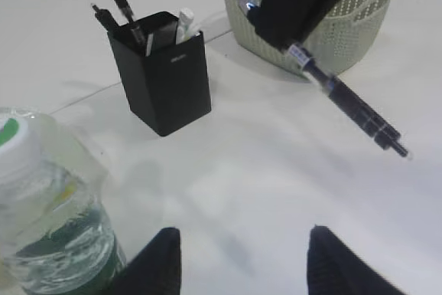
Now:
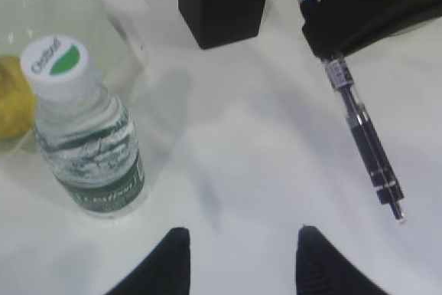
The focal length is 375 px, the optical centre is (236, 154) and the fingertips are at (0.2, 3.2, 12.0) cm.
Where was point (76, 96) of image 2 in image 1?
[24, 173]
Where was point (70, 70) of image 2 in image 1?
[11, 139]
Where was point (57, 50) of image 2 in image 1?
out of view
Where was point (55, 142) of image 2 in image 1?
[15, 243]
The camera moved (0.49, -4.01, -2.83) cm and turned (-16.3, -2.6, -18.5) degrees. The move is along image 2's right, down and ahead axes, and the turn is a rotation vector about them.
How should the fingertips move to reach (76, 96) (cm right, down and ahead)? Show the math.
Same point in image 1: (24, 173)
Lens distortion: small
With the camera's turn undone = (24, 173) rotated by (16.3, 2.6, 18.5) degrees = (58, -1)
Disparity in y = -1 - 96 = -97 px
Pixels from centre = -1 - 154 = -155 px
Depth = (focal length * move down - pixels from centre * move ahead) / disparity = (375 * (-4.01) - (-155) * (-2.83)) / (-97) = (-1503.75 - 438.65) / (-97) = -1942.4 / (-97) = 20.0 cm
Right of the camera = (x - centre x) * depth / focal length = (76 - 236) * 20.0 / 375 = -8.5 cm
Down from the camera = (y - centre y) * depth / focal length = (96 - 154) * 20.0 / 375 = -3.1 cm
Offset = (right, down, depth) - fingertips = (-8.5, -3.1, 20.0) - (0.2, 3.2, 12.0) = (-8.7, -6.3, 8.0) cm
Between the fingers? no
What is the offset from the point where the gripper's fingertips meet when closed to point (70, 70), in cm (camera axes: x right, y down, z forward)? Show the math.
Same point in image 1: (11, 139)
Lens distortion: small
With the camera's turn undone = (11, 139) rotated by (16.3, 2.6, 18.5) degrees = (51, -43)
Disparity in y = -43 - 70 = -113 px
Pixels from centre = -43 - 154 = -197 px
Depth = (focal length * move down - pixels from centre * move ahead) / disparity = (375 * (-4.01) - (-197) * (-2.83)) / (-113) = (-1503.75 - 557.51) / (-113) = -2061.26 / (-113) = 18.2 cm
Right of the camera = (x - centre x) * depth / focal length = (70 - 236) * 18.2 / 375 = -8.1 cm
Down from the camera = (y - centre y) * depth / focal length = (70 - 154) * 18.2 / 375 = -4.1 cm
Offset = (right, down, depth) - fingertips = (-8.1, -4.1, 18.2) - (0.2, 3.2, 12.0) = (-8.3, -7.3, 6.2) cm
Between the fingers? no
